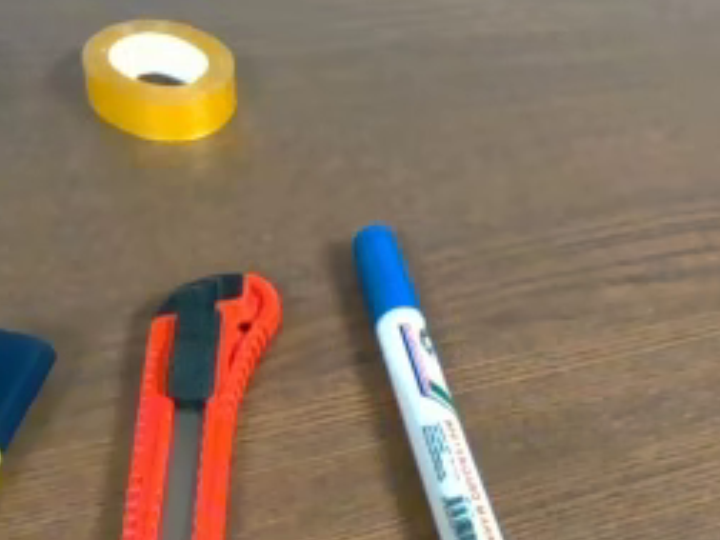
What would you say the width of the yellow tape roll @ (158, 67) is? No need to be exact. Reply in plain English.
Approximately 2 in.
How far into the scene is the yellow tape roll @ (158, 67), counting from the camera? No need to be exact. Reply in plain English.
Looks like 14 in.
